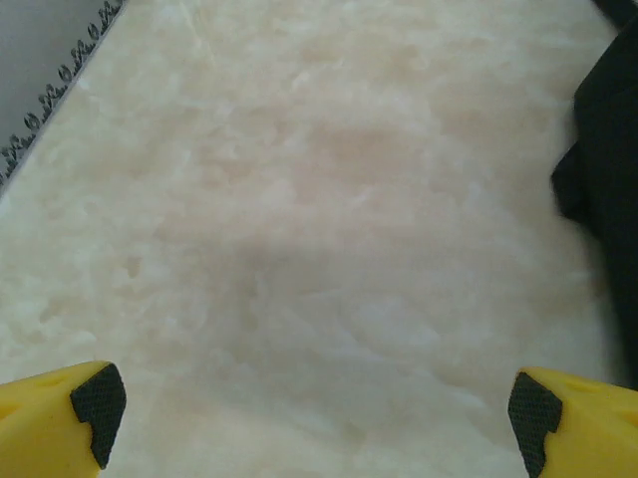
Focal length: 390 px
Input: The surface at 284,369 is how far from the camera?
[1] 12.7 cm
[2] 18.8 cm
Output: 2
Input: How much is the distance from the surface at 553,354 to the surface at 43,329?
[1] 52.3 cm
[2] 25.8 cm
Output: 2
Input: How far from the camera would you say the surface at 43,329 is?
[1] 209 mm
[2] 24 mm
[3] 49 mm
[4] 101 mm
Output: 1
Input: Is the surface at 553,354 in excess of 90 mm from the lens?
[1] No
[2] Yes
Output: 2
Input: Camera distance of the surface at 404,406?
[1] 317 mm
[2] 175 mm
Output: 2
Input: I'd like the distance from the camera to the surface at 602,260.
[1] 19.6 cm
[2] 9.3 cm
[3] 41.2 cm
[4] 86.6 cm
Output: 1
